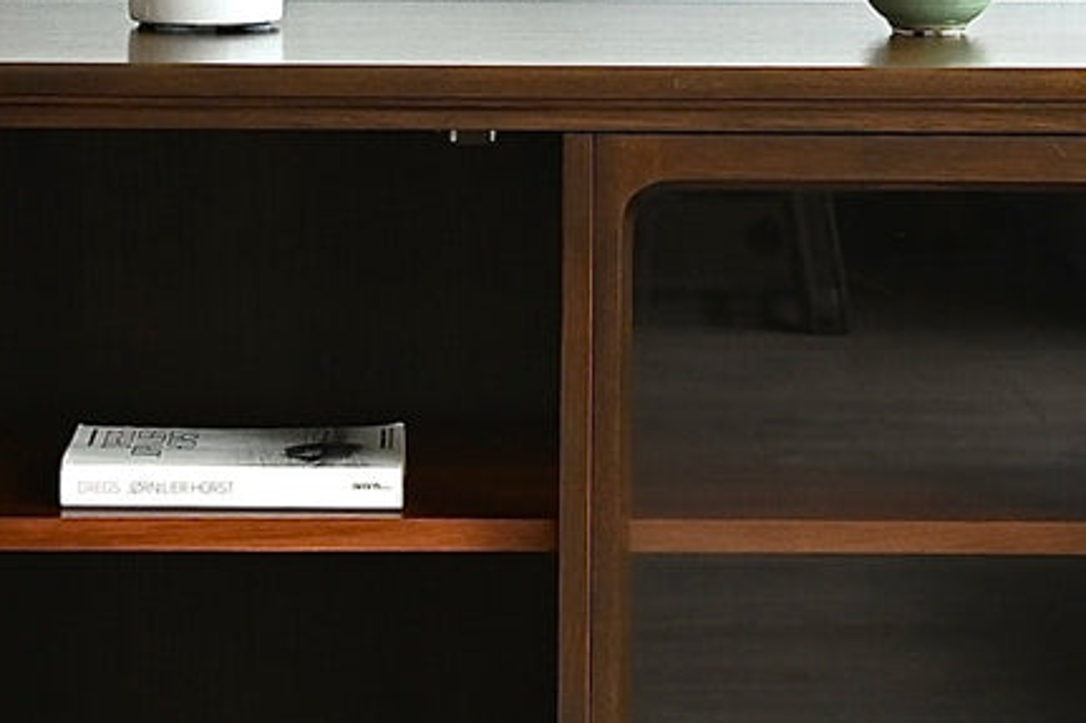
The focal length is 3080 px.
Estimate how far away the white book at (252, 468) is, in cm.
170.4
